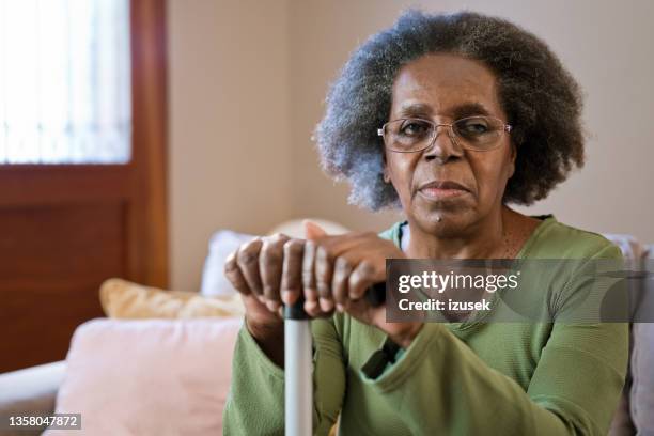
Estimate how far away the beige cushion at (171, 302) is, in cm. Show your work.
Edge pixels: (99, 297), (242, 306)
Real span ~ 34.2 cm
Span in pixels = sqrt((242 - 99)**2 + (306 - 297)**2) = 143 px
Focal length ~ 750 px
Distance = focal length * real span / span in pixels = 750 * 34.2 / 143 = 179.4 cm
